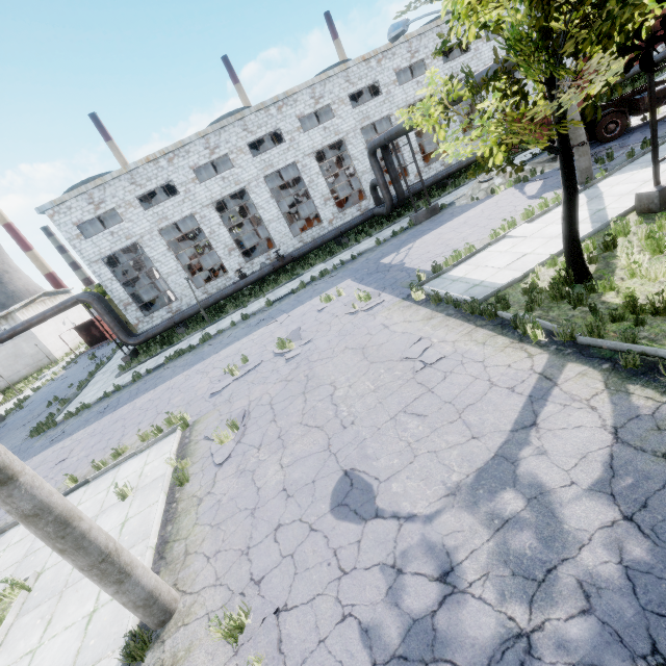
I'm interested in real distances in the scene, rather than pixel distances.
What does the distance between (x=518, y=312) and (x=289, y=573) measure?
23.1 ft

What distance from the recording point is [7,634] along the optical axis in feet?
20.6

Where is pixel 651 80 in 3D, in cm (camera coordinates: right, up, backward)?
(761, 602, -794)

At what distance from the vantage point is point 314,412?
8031mm

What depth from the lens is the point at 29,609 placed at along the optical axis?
6590 mm

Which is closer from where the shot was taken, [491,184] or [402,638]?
[402,638]

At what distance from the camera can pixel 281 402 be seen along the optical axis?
9.16 meters

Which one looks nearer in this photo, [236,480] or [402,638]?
[402,638]

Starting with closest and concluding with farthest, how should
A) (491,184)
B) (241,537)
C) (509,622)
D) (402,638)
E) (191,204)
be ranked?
(509,622) < (402,638) < (241,537) < (491,184) < (191,204)

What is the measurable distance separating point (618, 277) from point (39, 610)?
13.7 meters

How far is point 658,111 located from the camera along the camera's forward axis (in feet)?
56.9

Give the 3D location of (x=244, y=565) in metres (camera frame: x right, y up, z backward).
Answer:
(-1.41, -3.69, -5.28)

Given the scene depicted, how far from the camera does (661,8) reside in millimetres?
4926

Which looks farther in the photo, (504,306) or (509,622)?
(504,306)

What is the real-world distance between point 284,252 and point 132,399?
16.9 m

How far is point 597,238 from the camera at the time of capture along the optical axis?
360 inches

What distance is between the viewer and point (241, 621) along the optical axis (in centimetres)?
442

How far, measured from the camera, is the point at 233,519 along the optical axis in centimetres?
622

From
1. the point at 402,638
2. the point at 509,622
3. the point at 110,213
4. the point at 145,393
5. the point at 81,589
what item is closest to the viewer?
the point at 509,622

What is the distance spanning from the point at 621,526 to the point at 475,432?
2.09 meters

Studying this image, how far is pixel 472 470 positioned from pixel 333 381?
4.51 meters

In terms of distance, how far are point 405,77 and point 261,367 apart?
4628 centimetres

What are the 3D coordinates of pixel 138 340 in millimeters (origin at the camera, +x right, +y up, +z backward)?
(-13150, -529, -22562)
